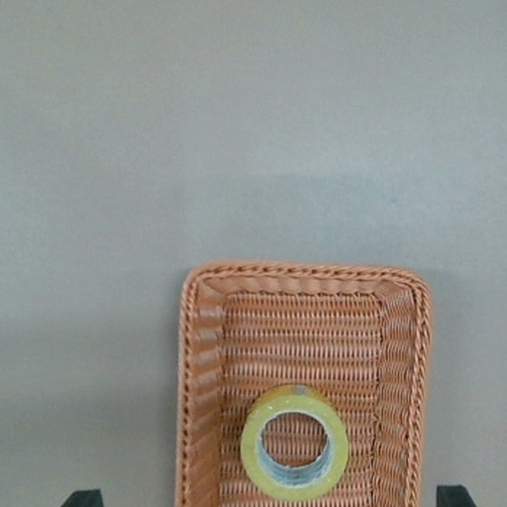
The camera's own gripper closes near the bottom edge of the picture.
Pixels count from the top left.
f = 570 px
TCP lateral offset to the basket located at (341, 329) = Right: 5.1 cm.
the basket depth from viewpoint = 60.3 cm.
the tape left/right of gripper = Right.
